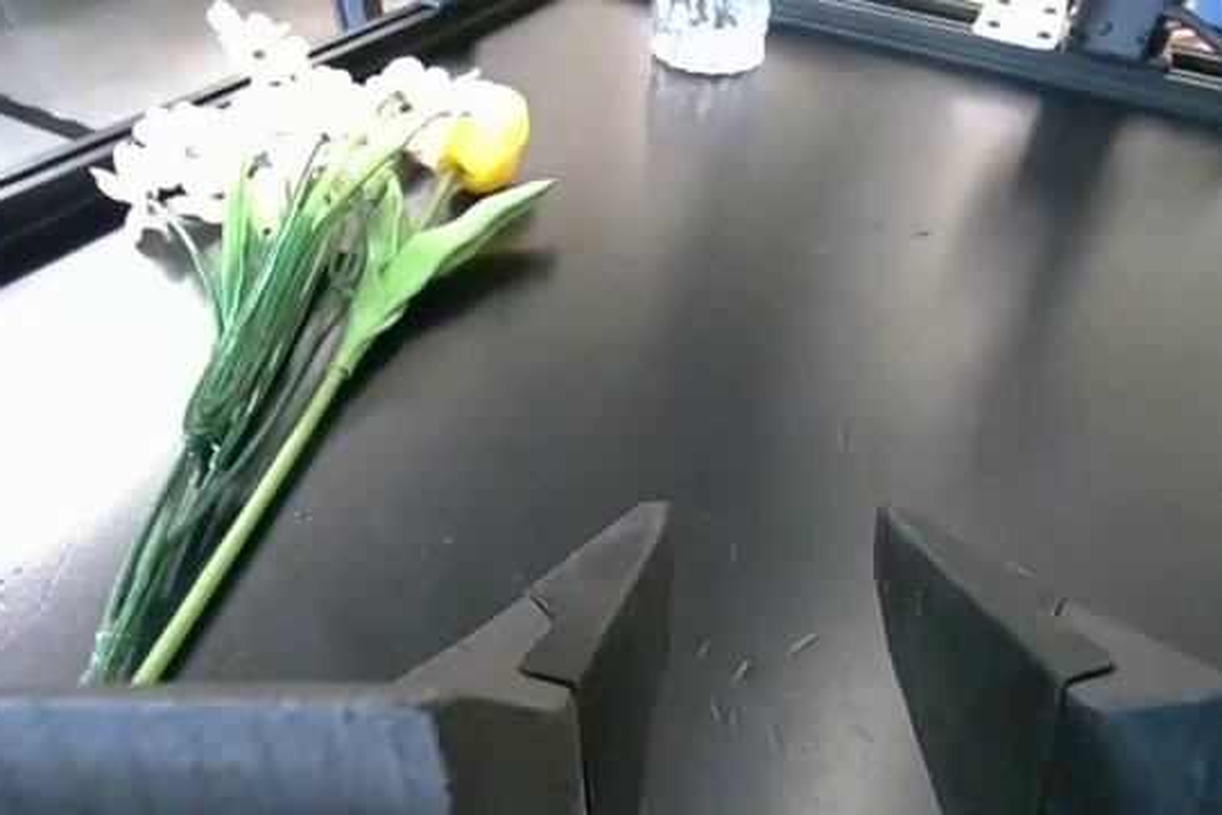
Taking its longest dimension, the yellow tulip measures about 0.045 metres.
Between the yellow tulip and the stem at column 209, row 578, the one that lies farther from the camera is the yellow tulip.
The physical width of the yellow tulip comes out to 0.028 metres.
